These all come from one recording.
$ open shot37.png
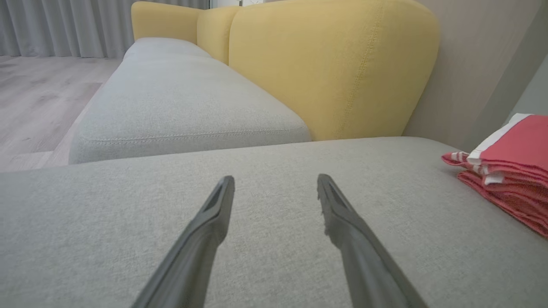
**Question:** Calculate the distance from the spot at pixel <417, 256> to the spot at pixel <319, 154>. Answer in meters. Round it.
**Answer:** 0.20

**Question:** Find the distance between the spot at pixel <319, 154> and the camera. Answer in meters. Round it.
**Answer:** 0.35

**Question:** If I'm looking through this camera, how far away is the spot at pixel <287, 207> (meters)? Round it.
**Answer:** 0.22

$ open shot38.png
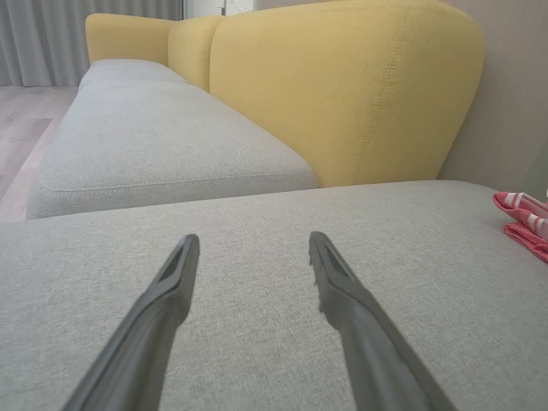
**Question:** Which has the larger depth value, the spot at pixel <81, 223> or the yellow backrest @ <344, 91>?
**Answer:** yellow backrest @ <344, 91>

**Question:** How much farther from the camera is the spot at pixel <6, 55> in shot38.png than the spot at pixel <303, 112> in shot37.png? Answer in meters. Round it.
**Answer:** 1.79

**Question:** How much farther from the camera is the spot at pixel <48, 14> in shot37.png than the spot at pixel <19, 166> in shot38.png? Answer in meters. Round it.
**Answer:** 1.22

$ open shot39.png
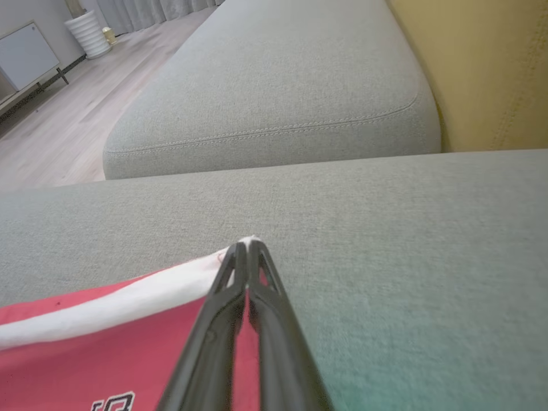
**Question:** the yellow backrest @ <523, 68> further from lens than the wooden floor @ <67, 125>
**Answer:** no

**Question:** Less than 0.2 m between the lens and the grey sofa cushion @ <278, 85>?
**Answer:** no

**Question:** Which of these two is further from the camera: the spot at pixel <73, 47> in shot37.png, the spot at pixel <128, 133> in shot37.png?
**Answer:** spot at pixel <73, 47> in shot37.png

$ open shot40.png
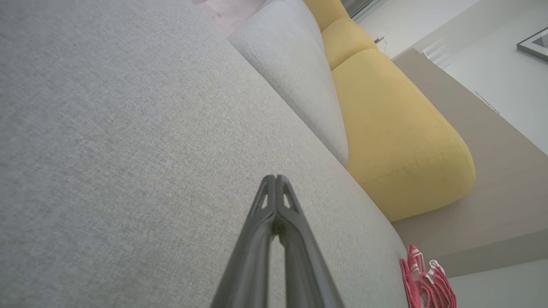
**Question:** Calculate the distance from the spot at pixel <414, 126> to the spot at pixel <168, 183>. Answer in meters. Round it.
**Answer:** 0.84

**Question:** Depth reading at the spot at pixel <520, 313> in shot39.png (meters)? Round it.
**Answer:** 0.14

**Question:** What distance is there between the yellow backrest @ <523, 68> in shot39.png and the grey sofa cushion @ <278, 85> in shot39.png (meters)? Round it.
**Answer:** 0.28

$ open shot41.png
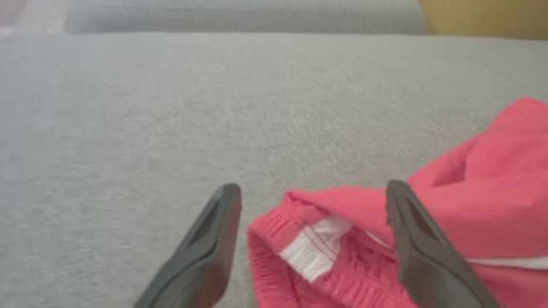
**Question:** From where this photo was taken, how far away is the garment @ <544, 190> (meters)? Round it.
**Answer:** 0.14

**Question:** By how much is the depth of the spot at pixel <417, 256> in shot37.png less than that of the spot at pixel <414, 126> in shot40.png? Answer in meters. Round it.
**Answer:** 0.55

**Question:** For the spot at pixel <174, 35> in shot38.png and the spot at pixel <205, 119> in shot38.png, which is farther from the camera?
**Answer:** spot at pixel <174, 35> in shot38.png

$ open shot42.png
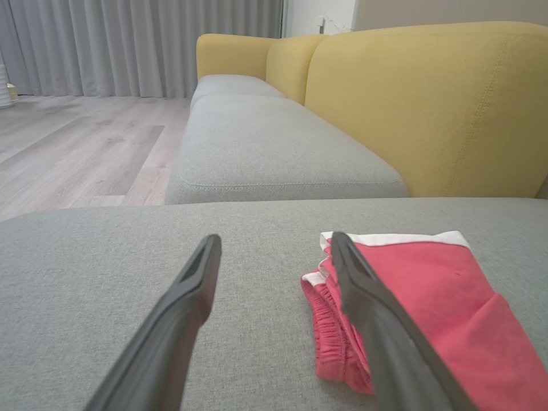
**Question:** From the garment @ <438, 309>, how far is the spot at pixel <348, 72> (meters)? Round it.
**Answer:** 1.06

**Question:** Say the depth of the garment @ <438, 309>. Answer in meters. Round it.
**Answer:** 0.19

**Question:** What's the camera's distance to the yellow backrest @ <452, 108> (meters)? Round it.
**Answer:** 0.60

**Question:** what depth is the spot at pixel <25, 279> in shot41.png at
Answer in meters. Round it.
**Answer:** 0.17

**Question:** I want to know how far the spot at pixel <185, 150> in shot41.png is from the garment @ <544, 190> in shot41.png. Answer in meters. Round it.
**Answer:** 0.19

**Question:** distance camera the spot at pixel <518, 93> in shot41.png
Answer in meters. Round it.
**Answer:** 0.32

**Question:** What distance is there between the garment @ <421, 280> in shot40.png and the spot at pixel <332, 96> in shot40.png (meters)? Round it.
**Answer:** 0.72

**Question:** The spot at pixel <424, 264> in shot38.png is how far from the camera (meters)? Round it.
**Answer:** 0.28

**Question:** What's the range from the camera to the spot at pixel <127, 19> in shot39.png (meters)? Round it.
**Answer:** 3.30

